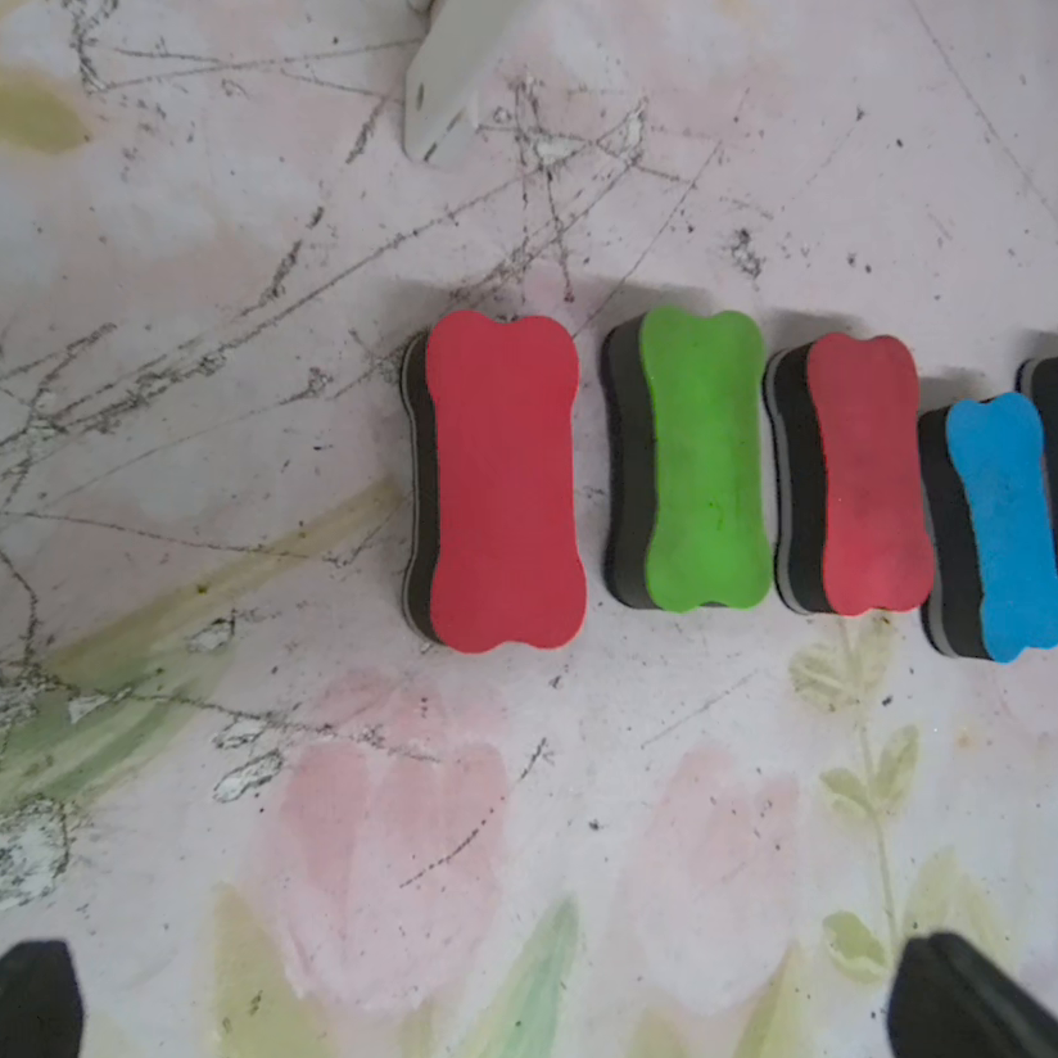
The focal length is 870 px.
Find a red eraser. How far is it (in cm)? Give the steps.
Location: (497, 579)
Endpoints: (416, 482), (573, 480)
Span in the image = sqrt((573 - 416)**2 + (482 - 480)**2) = 157 px
Physical span ~ 3.6 cm
Distance from the camera = focal length * physical span / span in the image = 870 * 3.6 / 157 = 19.9 cm
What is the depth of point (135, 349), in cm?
18.7
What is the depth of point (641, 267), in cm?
23.4
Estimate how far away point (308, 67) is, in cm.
20.4
